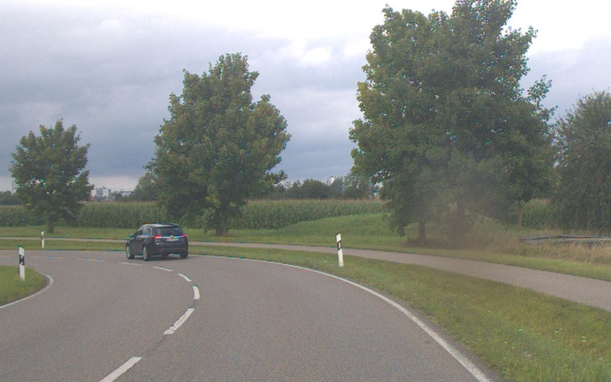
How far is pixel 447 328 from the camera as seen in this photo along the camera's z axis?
1222 centimetres

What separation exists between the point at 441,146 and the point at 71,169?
121 feet

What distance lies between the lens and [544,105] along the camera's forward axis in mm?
40849

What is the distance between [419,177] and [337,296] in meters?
21.5

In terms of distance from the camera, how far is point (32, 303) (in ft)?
61.1

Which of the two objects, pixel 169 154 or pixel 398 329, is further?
pixel 169 154

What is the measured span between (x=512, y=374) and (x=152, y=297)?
1195cm

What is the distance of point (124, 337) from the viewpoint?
12071 mm

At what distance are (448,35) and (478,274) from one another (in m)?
17.6

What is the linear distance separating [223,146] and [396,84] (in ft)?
59.1

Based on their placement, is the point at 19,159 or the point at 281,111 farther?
the point at 19,159

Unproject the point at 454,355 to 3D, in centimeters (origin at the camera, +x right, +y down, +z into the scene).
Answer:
(163, 172, 987)

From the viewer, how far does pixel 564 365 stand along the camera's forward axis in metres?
8.58

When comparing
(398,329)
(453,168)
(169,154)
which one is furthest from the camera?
(169,154)

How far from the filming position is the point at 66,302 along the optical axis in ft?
60.8

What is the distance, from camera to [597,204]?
4986 cm

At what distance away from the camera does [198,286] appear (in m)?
21.9

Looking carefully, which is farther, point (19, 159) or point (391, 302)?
point (19, 159)

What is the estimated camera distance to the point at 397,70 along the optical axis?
4305 centimetres

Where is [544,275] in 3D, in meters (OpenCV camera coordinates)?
(6.34, 2.14, 23.77)

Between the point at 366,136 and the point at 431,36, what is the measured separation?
6.25 metres

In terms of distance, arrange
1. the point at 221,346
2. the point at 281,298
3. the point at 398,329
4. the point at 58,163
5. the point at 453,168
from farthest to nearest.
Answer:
1. the point at 58,163
2. the point at 453,168
3. the point at 281,298
4. the point at 398,329
5. the point at 221,346

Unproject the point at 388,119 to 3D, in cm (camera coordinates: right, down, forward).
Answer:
(414, -341, 4522)
